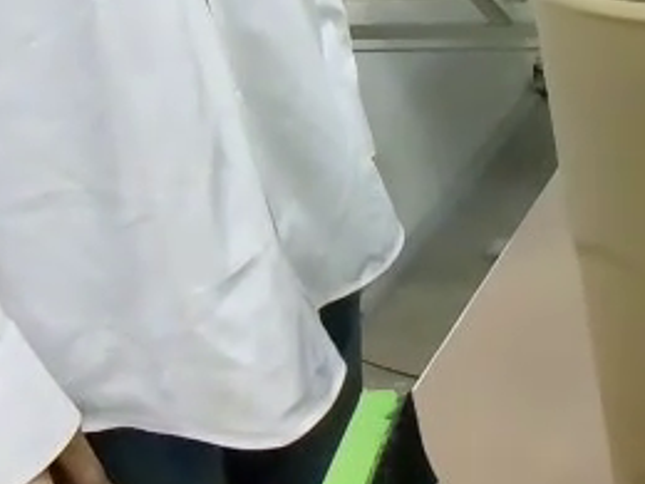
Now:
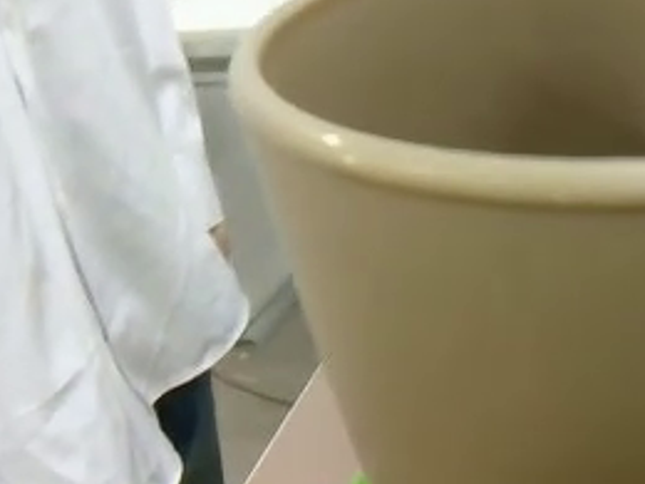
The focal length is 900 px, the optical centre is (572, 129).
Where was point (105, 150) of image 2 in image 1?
[276, 62]
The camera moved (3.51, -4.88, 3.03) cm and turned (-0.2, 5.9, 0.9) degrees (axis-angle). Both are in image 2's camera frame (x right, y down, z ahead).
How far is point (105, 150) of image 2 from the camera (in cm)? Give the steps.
In image 1: (276, 62)
Lens distortion: too large to triangulate
Depth by eye ~ 45.1 cm
